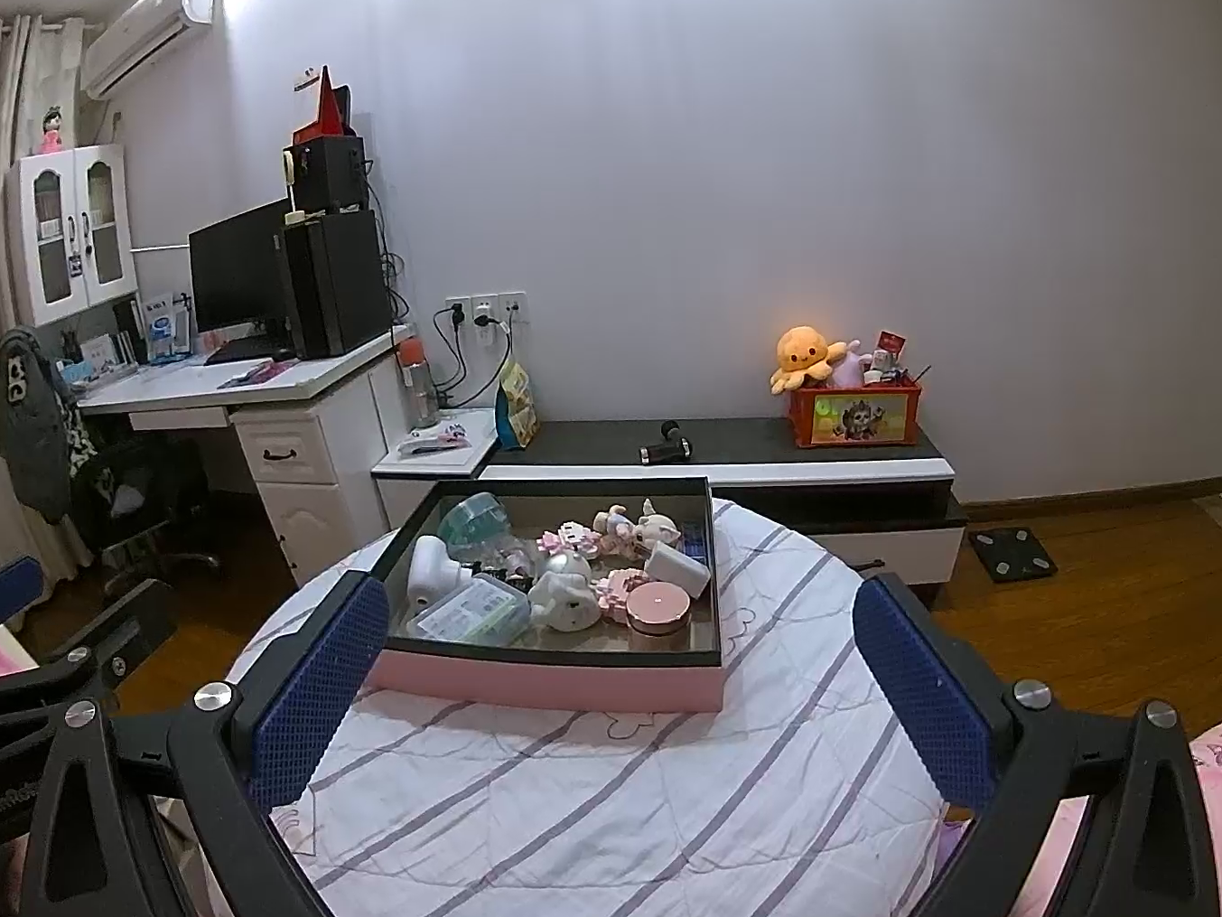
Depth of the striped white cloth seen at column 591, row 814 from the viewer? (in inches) 11
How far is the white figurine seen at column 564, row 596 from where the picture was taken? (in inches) 16
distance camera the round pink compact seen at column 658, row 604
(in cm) 37
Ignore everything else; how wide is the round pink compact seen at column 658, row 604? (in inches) 2
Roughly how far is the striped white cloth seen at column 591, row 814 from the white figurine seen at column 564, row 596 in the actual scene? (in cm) 17
